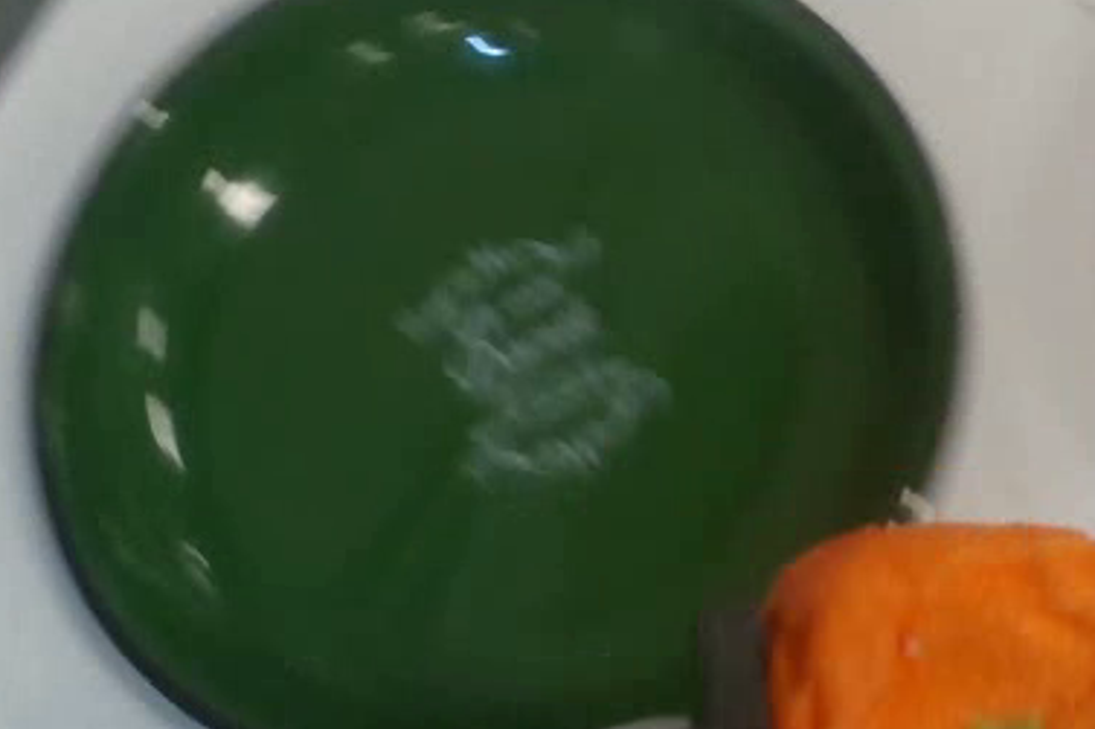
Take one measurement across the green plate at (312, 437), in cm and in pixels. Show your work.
True size ≈ 22.6 cm
Opposite edges: (142, 670), (818, 19)
Apparent size = sqrt((818 - 142)^2 + (670 - 19)^2) = 938 px
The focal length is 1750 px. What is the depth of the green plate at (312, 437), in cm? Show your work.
Distance = focal length * true size / apparent size = 1750 * 22.6 / 938 = 42.2 cm
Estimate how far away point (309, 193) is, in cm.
45.5
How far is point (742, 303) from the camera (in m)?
0.442
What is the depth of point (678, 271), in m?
0.445
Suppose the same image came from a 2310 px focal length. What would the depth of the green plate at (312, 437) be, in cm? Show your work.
Distance = focal length * true size / apparent size = 2310 * 22.6 / 938 = 55.7 cm
